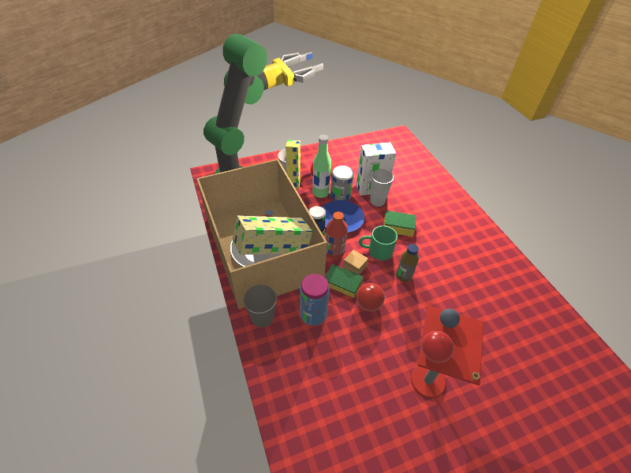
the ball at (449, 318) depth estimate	0.8 m
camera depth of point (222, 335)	1.7 m
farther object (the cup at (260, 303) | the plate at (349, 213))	the plate
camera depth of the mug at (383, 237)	1.2 m
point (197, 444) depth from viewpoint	1.5 m
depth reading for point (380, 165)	1.3 m
